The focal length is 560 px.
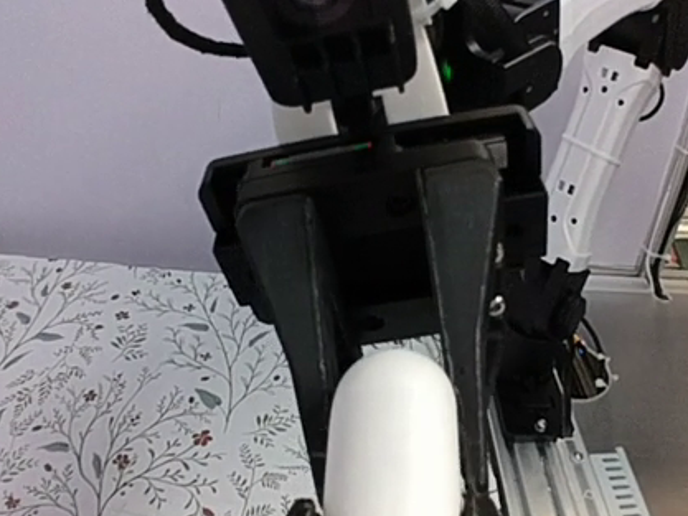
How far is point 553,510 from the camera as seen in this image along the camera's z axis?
418 millimetres

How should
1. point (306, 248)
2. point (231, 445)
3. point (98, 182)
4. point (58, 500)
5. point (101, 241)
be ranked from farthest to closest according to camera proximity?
point (101, 241)
point (98, 182)
point (231, 445)
point (58, 500)
point (306, 248)

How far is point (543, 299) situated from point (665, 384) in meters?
0.230

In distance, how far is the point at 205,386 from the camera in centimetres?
53.0

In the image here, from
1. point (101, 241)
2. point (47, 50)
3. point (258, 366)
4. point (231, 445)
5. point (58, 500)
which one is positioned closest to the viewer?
point (58, 500)

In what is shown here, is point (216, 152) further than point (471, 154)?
Yes

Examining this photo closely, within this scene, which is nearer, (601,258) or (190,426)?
(190,426)

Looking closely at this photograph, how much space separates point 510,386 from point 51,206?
642 mm

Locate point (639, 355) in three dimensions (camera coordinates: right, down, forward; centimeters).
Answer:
(34.4, 11.8, 59.1)

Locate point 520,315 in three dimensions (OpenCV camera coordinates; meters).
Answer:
(0.154, 0.051, 0.475)

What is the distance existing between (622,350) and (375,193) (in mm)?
561

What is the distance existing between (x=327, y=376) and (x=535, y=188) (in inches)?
3.45

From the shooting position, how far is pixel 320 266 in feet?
0.467

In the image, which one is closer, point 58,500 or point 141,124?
point 58,500

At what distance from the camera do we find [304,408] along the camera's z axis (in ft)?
0.400

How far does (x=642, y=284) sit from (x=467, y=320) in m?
0.715

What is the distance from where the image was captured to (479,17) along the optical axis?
22.9cm

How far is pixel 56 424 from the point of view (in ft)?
1.530

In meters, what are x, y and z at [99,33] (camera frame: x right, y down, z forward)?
(-0.301, -0.268, 0.605)

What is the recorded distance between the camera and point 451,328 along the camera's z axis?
0.123m

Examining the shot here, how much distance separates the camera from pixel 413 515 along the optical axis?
8.1 centimetres

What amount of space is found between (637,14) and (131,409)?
55.6 cm

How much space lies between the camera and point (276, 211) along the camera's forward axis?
148mm
